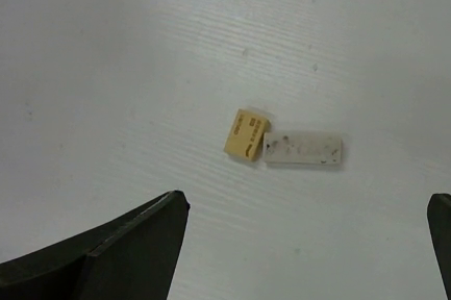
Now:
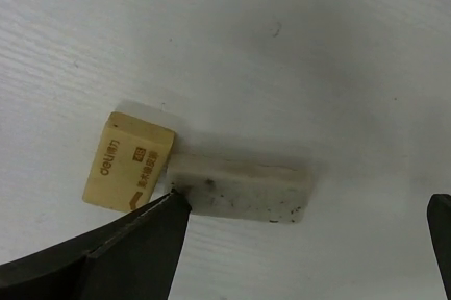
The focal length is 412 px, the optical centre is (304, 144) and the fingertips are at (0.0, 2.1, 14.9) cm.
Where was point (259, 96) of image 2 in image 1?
[311, 95]
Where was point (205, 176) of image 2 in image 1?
[283, 134]
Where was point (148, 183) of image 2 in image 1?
[255, 139]
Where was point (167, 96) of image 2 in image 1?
[267, 102]
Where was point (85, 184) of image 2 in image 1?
[225, 141]
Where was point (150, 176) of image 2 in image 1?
[256, 135]
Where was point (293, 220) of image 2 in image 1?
[334, 160]
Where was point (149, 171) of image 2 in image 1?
[256, 131]
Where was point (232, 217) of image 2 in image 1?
[299, 159]
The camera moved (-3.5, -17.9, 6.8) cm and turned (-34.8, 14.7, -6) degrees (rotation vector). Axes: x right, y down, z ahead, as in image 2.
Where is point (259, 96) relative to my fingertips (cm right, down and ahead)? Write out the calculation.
Match in image 1: (311, 95)
Lens distortion: small
With the camera's turn undone = (311, 95) rotated by (34.8, -14.7, 6) degrees = (208, -236)
Shift in y = -236 − 96 = -332 px
Pixels from centre = -236 − 144 = -380 px
Depth = (focal length × move down − pixels from centre × move ahead) / shift = (412 × (-17.9) − (-380) × 6.8) / (-332) = (-7374.8 − (-2584)) / (-332) = -4790.8 / (-332) = 14.4 cm
Right of the camera = (x − centre x) × depth / focal length = (259 − 304) × 14.4 / 412 = -1.6 cm
Down from the camera = (y − centre y) × depth / focal length = (96 − 144) × 14.4 / 412 = -1.7 cm
From the fingertips = (right, down, depth) − fingertips = (-1.6, -1.7, 14.4) − (0.0, 2.1, 14.9) = (-1.6, -3.8, -0.5) cm
Between the fingers? no
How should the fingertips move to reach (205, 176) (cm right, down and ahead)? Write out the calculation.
Match in image 1: (283, 134)
Lens distortion: small
With the camera's turn undone = (283, 134) rotated by (34.8, -14.7, 6) degrees = (168, -178)
Shift in y = -178 − 176 = -354 px
Pixels from centre = -178 − 144 = -322 px
Depth = (focal length × move down − pixels from centre × move ahead) / shift = (412 × (-17.9) − (-322) × 6.8) / (-354) = (-7374.8 − (-2189.6)) / (-354) = -5185.2 / (-354) = 14.6 cm
Right of the camera = (x − centre x) × depth / focal length = (205 − 304) × 14.6 / 412 = -3.5 cm
Down from the camera = (y − centre y) × depth / focal length = (176 − 144) × 14.6 / 412 = 1.1 cm
From the fingertips = (right, down, depth) − fingertips = (-3.5, 1.1, 14.6) − (0.0, 2.1, 14.9) = (-3.5, -1.0, -0.3) cm
Between the fingers? maybe
